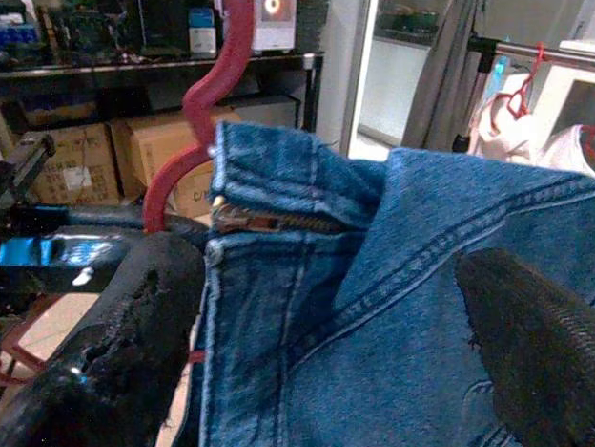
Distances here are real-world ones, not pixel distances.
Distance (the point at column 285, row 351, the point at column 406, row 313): 4.2 cm.
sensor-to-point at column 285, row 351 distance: 13.0 cm.
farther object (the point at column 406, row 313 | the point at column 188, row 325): The point at column 406, row 313.
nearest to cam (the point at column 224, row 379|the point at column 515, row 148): The point at column 224, row 379.
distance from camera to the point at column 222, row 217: 11.1 cm.
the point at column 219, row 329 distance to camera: 12.0 cm.
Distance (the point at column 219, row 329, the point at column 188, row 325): 3.9 cm.
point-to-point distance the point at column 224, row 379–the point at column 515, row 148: 59.8 cm.
